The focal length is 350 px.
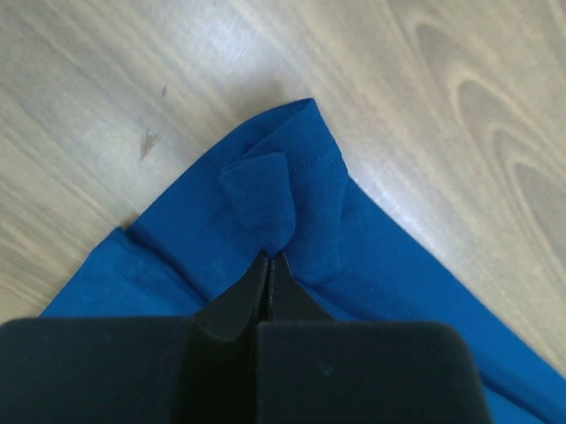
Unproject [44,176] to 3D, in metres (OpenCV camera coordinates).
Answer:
(-0.114, -0.019, 0.163)

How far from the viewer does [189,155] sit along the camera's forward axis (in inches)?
6.57

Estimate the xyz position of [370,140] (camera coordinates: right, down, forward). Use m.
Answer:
(0.043, -0.038, 0.174)

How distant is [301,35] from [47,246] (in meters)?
0.161

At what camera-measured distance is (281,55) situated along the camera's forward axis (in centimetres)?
15.7

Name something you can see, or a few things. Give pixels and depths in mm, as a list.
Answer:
- blue fabric [265, 203]: 160 mm

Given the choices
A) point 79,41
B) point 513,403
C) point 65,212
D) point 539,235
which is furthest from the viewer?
point 513,403

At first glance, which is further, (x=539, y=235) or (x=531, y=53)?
(x=539, y=235)

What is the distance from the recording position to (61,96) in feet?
0.502

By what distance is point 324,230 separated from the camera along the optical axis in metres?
0.176

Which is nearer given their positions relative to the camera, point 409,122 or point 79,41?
point 79,41

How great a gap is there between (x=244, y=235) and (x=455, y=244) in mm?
120

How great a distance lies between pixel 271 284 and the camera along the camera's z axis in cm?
10.5

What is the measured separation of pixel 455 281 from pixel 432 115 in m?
0.099

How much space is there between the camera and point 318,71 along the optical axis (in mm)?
161

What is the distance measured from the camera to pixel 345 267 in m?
0.190

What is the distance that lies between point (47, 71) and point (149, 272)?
101 mm

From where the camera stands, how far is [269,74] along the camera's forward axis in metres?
0.159
